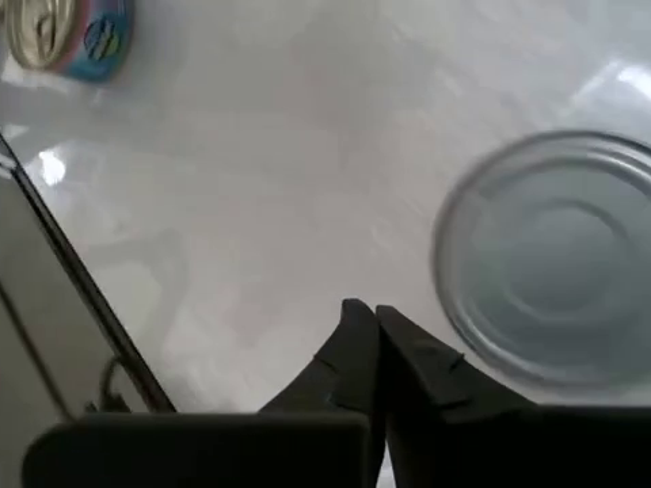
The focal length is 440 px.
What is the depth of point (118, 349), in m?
0.320
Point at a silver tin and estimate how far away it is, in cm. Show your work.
Location: (581, 250)
Edges: (581, 133), (581, 384)
Size in pixels = 384 - 133 = 251 px
True size ≈ 10.1 cm
Depth = focal length * true size / size in pixels = 440 * 10.1 / 251 = 17.7 cm
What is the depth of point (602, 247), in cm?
17.1
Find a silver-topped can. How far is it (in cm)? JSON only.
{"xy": [69, 34], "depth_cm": 27.1}
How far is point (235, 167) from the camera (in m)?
0.259
